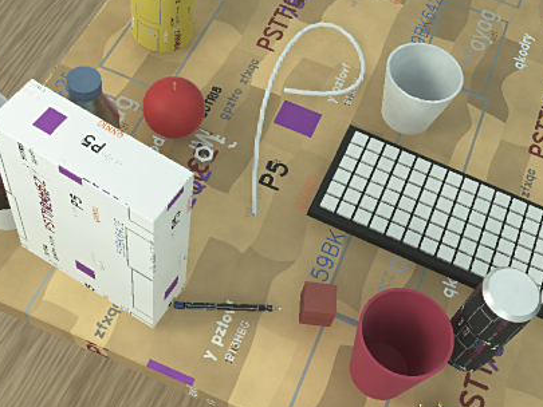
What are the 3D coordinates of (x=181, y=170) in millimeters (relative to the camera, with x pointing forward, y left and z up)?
(620, 70, 26)

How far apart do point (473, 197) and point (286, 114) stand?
0.763ft

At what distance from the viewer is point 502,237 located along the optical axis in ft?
2.812

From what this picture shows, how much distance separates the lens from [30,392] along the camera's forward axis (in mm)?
1494

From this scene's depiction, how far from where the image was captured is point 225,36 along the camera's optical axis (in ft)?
3.201

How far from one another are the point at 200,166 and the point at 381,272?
0.744 feet

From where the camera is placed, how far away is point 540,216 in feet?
2.871

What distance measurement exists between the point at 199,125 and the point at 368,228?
0.214m

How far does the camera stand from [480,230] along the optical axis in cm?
85.5

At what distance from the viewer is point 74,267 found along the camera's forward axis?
0.758 m

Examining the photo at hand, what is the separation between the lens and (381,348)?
2.569ft

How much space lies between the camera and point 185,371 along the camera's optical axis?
750 millimetres

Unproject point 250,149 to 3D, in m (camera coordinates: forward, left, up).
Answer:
(0.893, 0.024, 0.061)

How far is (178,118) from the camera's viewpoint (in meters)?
0.841

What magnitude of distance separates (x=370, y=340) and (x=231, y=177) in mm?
234

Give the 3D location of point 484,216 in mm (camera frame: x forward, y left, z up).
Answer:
(865, -232, -14)
